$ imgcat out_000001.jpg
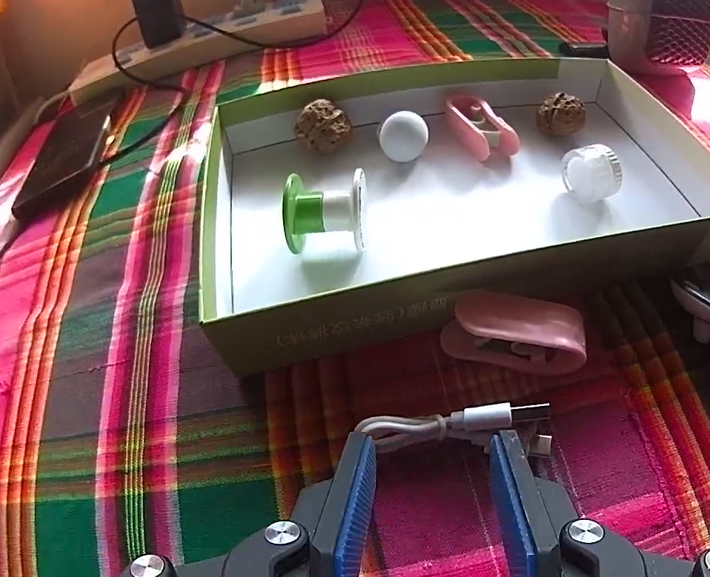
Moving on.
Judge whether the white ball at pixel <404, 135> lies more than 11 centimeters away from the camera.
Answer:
Yes.
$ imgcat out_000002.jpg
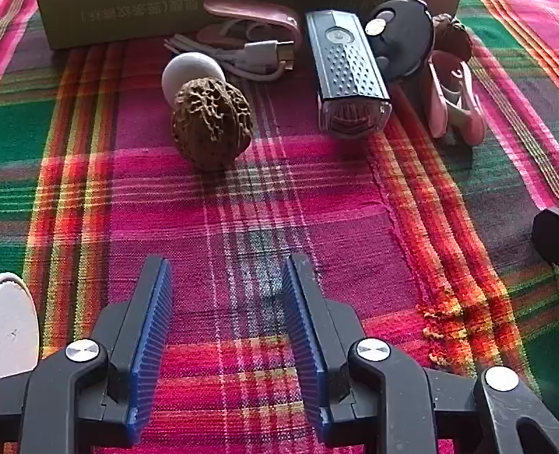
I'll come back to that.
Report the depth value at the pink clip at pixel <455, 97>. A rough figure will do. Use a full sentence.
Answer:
Measured from the camera, the pink clip at pixel <455, 97> is 17 centimeters away.
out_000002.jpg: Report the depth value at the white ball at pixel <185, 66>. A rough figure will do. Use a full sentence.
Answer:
Relative to the camera, the white ball at pixel <185, 66> sits at a depth of 15 centimeters.
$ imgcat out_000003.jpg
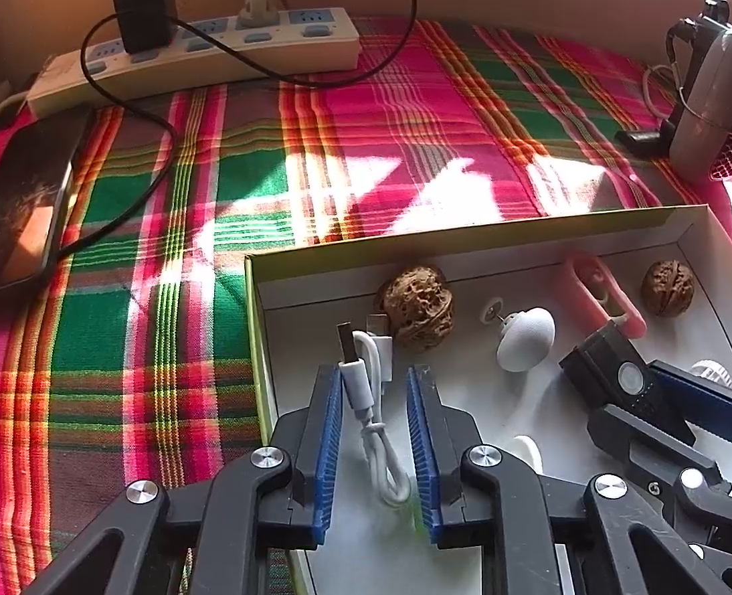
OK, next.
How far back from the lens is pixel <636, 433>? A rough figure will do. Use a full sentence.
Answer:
The camera's distance to pixel <636, 433> comes out to 11 centimeters.
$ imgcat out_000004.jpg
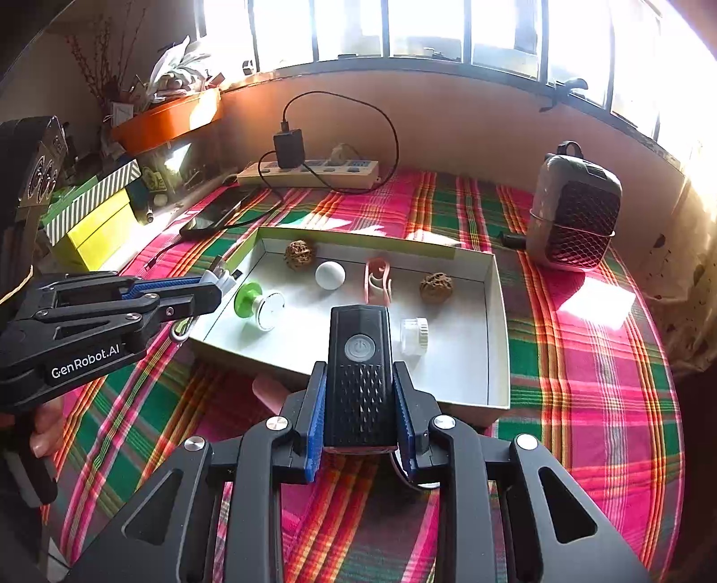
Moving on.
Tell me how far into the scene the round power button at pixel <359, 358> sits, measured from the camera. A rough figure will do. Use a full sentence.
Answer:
Looking through the camera, the round power button at pixel <359, 358> is about 11 centimeters away.
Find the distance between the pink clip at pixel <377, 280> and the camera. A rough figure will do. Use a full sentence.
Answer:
The pink clip at pixel <377, 280> lies at roughly 24 centimeters from the camera.
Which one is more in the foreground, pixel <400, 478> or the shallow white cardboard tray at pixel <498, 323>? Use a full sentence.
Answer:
When pixel <400, 478> and the shallow white cardboard tray at pixel <498, 323> are compared by distance to the camera, the closer is pixel <400, 478>.
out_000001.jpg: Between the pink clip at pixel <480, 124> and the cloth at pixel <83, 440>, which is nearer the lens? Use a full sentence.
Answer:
Of the two, the cloth at pixel <83, 440> and the pink clip at pixel <480, 124>, the one nearest the camera is the cloth.
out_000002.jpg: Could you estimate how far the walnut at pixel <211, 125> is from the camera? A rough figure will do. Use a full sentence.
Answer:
The walnut at pixel <211, 125> is at a depth of 14 centimeters.
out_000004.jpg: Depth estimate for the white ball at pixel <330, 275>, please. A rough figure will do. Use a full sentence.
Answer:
From the lens, the white ball at pixel <330, 275> is about 24 centimeters away.
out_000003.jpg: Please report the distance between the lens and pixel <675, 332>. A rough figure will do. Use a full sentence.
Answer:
The camera's distance to pixel <675, 332> comes out to 17 centimeters.
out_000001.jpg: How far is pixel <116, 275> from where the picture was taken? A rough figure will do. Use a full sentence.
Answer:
The distance from the camera to pixel <116, 275> is 21 centimeters.
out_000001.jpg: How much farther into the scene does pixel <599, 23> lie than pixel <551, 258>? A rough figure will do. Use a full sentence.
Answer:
Relative to pixel <551, 258>, pixel <599, 23> is further back by 24 centimeters.
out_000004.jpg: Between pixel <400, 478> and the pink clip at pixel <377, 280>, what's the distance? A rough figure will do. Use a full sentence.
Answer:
The pink clip at pixel <377, 280> lies at a distance from pixel <400, 478> of about 16 centimeters.
